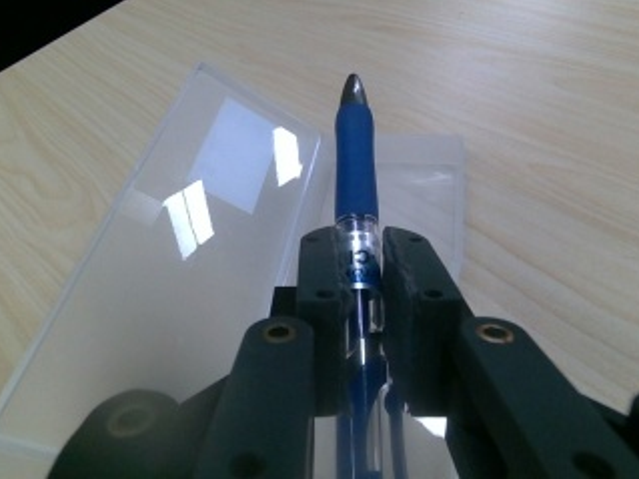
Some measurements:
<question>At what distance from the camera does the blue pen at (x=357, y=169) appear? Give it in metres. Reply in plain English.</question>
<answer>The distance between the lens and the blue pen at (x=357, y=169) is 0.113 m.</answer>
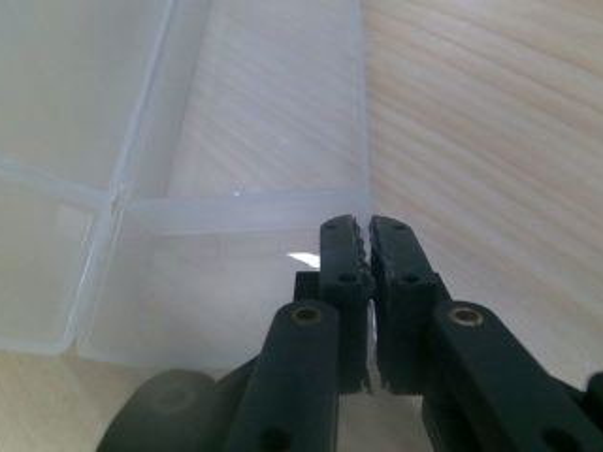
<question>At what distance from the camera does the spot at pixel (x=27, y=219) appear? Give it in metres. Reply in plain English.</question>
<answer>The distance between the lens and the spot at pixel (x=27, y=219) is 0.138 m.</answer>
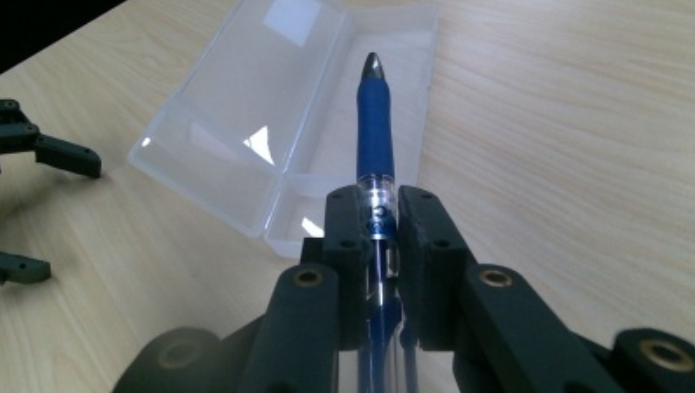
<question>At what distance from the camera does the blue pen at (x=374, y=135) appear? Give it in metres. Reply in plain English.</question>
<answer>The distance between the lens and the blue pen at (x=374, y=135) is 0.114 m.</answer>
